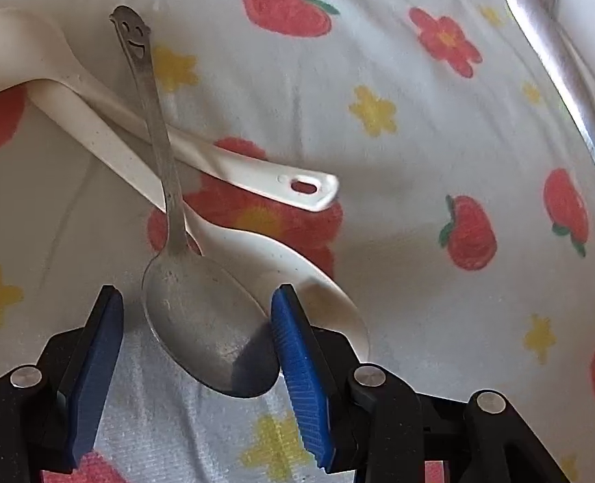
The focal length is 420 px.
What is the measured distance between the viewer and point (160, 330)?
0.372 feet

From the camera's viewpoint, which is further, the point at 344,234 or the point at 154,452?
the point at 344,234

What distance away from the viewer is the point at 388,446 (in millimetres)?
68

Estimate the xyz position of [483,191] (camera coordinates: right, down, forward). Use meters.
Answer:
(0.094, -0.022, 0.195)

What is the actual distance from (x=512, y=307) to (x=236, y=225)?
0.13m

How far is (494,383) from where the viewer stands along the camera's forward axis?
16.3 cm

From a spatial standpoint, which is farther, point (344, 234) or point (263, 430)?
point (344, 234)

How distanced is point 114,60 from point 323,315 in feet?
0.42

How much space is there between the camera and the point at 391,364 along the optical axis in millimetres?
149

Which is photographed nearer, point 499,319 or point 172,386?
point 172,386

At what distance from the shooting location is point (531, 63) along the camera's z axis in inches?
10.55

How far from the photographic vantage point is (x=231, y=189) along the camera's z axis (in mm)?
149

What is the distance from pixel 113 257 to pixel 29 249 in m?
0.03

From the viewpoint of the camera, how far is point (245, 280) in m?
0.13

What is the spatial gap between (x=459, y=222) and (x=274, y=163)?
9.1cm

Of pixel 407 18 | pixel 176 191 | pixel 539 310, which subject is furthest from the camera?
pixel 407 18

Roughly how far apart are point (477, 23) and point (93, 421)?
12.53 inches

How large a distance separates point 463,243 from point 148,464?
0.493 feet

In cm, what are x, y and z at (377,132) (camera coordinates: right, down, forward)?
(3.7, -4.7, 18.2)

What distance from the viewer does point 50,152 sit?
0.13m

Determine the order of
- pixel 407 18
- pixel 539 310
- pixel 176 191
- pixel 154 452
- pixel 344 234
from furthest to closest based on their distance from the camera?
1. pixel 407 18
2. pixel 539 310
3. pixel 344 234
4. pixel 176 191
5. pixel 154 452

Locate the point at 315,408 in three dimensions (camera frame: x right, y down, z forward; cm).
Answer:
(0.5, 3.4, 8.3)

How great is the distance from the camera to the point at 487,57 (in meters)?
0.24
